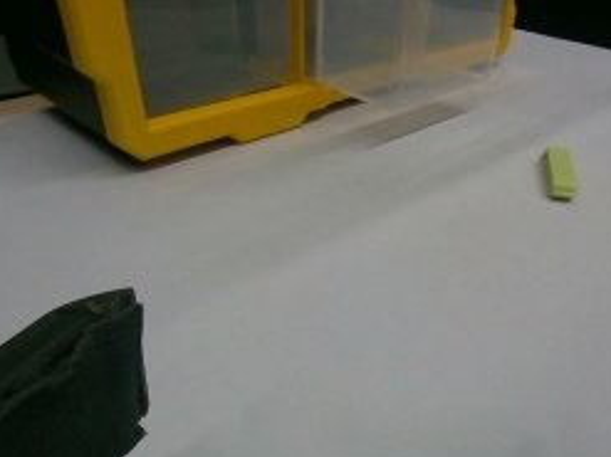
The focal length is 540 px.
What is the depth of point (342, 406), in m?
0.176
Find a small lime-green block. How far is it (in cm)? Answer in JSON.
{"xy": [557, 156], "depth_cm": 32.5}
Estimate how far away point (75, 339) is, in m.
0.076
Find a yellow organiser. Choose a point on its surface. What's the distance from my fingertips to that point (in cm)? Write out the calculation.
Where the fingertips would meet: at (407, 322), depth ≈ 11.2 cm
Yellow organiser: at (179, 72), depth ≈ 30.1 cm
Ahead = object depth − fingertip depth = 30.1 − 11.2 = 18.9 cm
Right of the fingertips ≈ -11.1 cm
Down from the fingertips ≈ -13.0 cm
Total distance = √(ahead² + right² + down²) = √(18.9² + (-11.1)² + (-13.0)²) = 25.5 cm
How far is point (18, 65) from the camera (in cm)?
35.9
